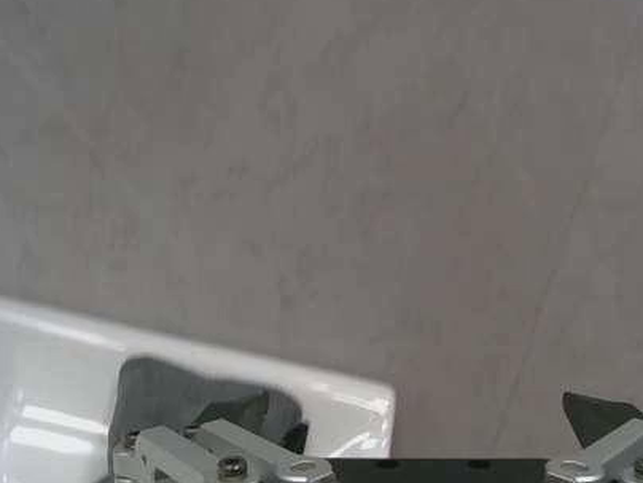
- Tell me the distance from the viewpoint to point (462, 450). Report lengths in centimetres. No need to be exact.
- 44 centimetres.
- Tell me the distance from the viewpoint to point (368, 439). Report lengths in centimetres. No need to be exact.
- 39 centimetres.
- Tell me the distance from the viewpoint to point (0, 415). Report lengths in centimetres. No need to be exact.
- 40 centimetres.
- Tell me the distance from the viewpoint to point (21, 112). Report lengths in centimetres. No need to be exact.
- 39 centimetres.
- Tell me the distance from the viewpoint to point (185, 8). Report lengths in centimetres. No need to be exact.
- 37 centimetres.
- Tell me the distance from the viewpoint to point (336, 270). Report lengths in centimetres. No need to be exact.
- 41 centimetres.
